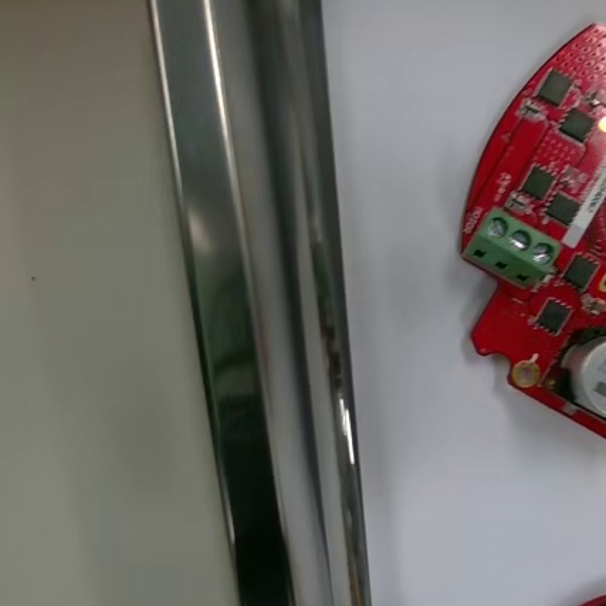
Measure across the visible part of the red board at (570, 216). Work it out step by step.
True size ≈ 7.9 cm
Endpoints: (570, 39), (570, 419)
Size in pixels = 419 − 39 = 380 px
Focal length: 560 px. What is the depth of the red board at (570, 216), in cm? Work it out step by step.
Depth = focal length × true size ÷ size in pixels = 560 × 7.9 ÷ 380 = 11.6 cm
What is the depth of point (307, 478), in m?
0.12
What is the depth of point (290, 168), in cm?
11.0
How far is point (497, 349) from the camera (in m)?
0.12
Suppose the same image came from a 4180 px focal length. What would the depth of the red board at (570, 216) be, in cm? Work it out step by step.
Depth = focal length × true size ÷ size in pixels = 4180 × 7.9 ÷ 380 = 86.9 cm
